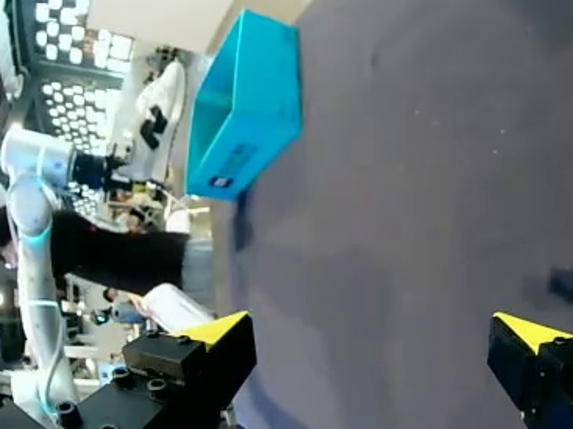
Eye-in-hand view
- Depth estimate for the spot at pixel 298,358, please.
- about 22.0 inches
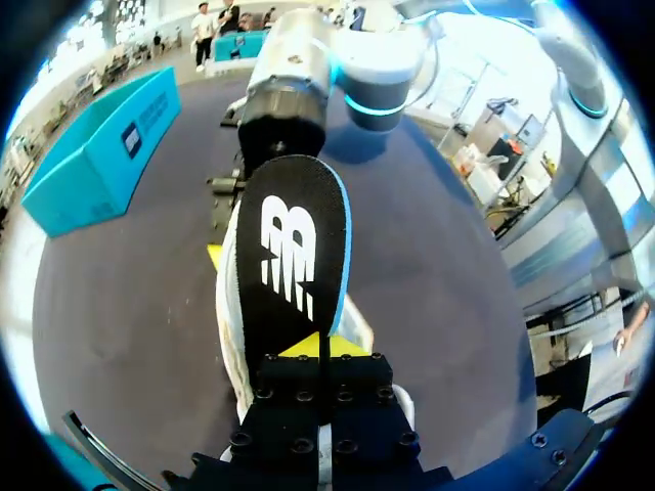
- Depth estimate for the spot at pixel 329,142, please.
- about 14.4 inches
